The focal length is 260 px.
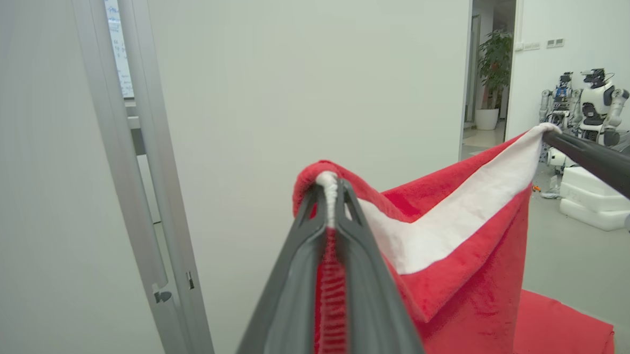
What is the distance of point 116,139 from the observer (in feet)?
1.157

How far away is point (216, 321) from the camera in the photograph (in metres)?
0.497

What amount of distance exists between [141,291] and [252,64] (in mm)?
414

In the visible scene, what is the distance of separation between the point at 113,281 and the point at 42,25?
35.0 centimetres

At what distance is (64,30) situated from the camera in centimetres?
29.9

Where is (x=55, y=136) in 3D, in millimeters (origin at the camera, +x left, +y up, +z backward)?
(323, 50, -316)

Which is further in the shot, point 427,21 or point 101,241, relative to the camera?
point 427,21

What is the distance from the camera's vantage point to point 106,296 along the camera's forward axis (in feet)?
1.267

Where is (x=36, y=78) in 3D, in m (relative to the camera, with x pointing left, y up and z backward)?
(0.329, 0.117, -0.294)

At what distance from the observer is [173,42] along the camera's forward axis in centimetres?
37.1

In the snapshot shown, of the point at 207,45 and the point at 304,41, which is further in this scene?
the point at 304,41

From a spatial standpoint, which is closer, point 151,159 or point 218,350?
point 151,159

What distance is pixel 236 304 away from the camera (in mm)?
513

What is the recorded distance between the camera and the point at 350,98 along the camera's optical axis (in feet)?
1.917

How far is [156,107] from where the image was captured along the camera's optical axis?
371 millimetres

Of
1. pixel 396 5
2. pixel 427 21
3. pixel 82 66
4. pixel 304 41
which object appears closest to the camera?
pixel 82 66

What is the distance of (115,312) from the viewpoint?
39.6cm

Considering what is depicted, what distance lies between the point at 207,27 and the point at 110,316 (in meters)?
0.469

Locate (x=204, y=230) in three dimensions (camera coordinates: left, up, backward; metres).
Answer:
(0.190, -0.092, -0.451)

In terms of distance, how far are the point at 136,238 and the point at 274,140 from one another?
0.896 ft

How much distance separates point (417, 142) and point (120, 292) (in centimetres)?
75.7

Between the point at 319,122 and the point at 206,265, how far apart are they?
34.8 cm

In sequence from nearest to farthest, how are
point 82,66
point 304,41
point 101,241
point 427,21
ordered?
point 82,66 → point 101,241 → point 304,41 → point 427,21
